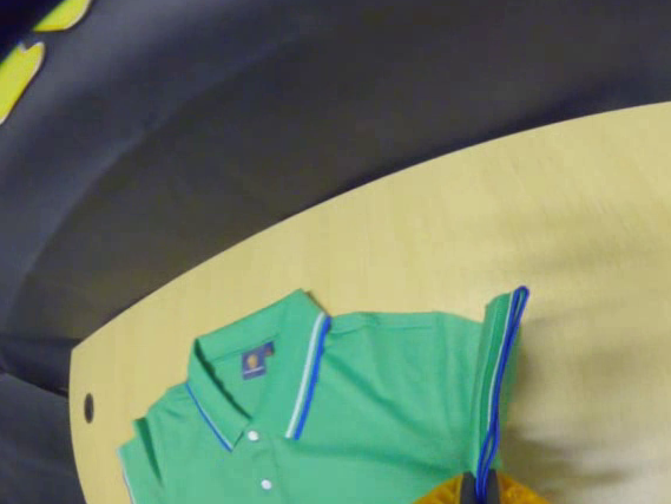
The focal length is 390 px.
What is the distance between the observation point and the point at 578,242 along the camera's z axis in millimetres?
223

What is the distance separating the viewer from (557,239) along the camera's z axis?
23.4 cm

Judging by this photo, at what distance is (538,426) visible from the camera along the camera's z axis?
0.567 ft

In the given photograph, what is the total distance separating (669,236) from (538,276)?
0.105m

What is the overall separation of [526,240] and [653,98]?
239 mm

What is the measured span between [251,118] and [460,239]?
0.202m

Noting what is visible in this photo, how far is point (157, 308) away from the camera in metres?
0.469

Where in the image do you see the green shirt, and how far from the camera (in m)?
[328,427], 0.243 m

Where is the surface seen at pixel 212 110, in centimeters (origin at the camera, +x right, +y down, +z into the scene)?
(-10.7, -12.7, 27.5)

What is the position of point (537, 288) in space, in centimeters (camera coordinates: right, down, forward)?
(13.1, 2.5, 22.2)

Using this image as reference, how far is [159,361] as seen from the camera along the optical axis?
0.410 metres

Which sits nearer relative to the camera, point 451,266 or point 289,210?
point 451,266

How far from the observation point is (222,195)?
14.18 inches

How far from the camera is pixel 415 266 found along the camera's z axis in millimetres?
285

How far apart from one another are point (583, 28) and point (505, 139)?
0.144 meters

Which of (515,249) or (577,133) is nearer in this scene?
(515,249)

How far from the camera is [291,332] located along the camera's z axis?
30.2 centimetres

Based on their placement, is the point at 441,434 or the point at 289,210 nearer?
the point at 441,434
